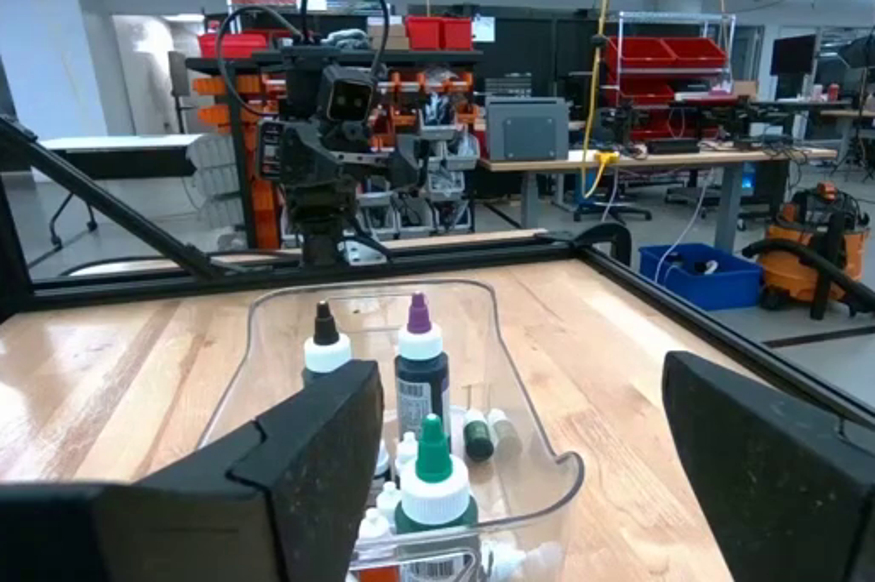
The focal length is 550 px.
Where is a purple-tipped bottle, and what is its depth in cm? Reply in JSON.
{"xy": [423, 375], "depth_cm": 28.2}
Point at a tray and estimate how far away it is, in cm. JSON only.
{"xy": [525, 485], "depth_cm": 35.5}
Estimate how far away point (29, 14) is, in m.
4.058
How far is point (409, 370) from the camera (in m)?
0.283
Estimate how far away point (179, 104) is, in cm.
443.8
